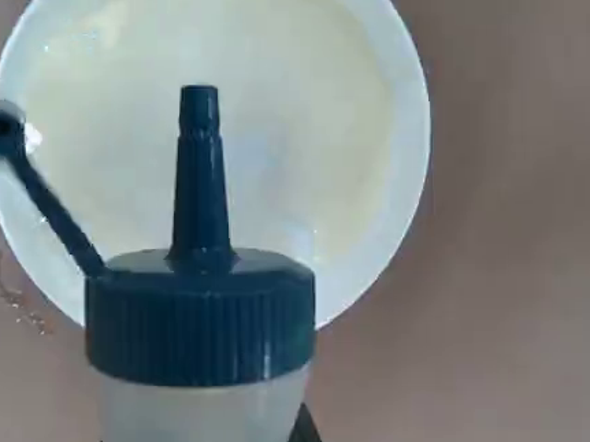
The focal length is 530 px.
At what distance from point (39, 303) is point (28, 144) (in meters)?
0.074

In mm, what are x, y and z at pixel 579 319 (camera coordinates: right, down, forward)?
(178, 63, 343)

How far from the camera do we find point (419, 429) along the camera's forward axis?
33.2cm

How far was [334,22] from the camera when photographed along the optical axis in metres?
0.222

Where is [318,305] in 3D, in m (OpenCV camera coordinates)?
(0.011, 0.042, 0.259)

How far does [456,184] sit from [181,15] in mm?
159

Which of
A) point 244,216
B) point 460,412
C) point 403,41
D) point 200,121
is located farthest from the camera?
point 460,412

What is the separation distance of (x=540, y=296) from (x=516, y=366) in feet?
0.160

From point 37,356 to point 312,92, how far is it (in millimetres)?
177

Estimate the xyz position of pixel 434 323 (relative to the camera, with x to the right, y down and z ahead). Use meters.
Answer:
(0.079, 0.059, 0.307)

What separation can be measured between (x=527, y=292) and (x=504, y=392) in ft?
0.234

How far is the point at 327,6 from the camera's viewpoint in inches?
8.58

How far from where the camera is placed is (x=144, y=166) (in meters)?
0.227

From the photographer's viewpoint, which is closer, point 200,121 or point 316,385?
point 200,121

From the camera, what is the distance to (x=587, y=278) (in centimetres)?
33.4

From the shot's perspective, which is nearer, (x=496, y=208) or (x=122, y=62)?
(x=122, y=62)

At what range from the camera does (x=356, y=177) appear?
25.5 centimetres

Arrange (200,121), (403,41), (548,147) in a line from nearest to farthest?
(200,121)
(403,41)
(548,147)

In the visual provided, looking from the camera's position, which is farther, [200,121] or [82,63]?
[82,63]

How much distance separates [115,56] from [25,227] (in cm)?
7.7

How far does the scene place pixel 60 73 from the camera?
202 mm

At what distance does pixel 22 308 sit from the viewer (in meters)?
0.230

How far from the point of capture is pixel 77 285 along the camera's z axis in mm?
223
